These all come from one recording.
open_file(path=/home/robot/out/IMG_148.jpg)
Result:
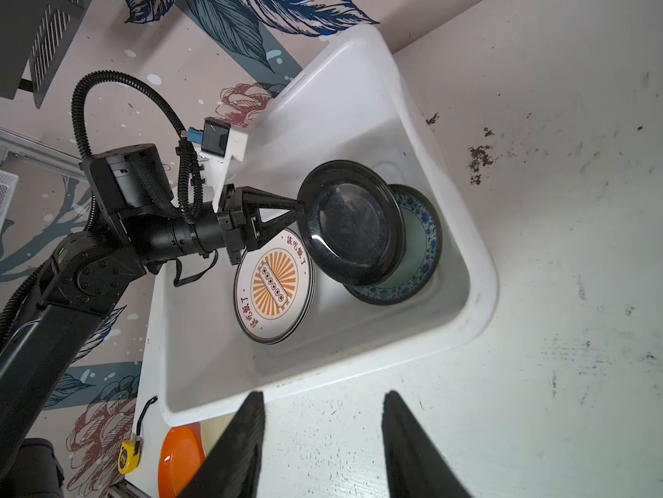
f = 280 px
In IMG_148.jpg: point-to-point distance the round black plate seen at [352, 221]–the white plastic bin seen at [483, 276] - 181mm
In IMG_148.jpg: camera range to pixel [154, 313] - 736mm
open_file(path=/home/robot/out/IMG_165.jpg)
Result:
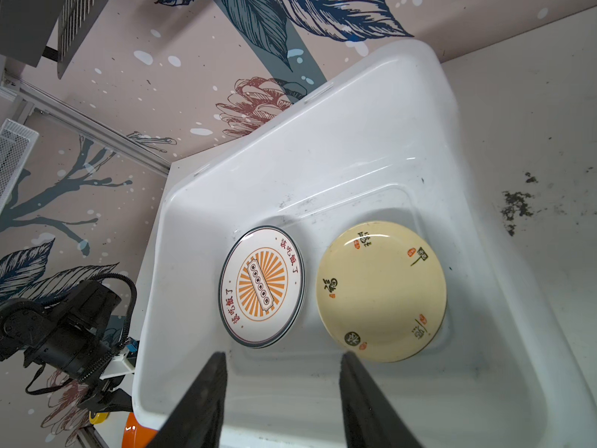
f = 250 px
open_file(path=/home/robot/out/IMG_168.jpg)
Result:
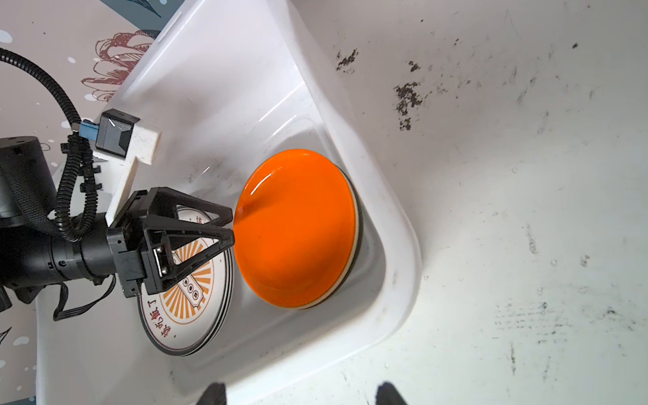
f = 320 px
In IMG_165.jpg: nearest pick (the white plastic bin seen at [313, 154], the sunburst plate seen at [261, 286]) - The white plastic bin
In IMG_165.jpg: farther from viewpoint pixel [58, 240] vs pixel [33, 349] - Pixel [58, 240]
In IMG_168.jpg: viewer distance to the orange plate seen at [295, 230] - 343mm
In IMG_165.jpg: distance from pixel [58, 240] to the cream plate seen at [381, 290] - 785mm
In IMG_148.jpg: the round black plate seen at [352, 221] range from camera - 340mm
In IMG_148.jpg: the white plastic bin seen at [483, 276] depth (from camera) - 180mm
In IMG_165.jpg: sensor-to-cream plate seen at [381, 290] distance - 314mm
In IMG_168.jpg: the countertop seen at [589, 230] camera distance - 248mm
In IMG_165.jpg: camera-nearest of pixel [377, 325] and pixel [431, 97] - Pixel [431, 97]
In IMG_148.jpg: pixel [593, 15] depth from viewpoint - 301mm
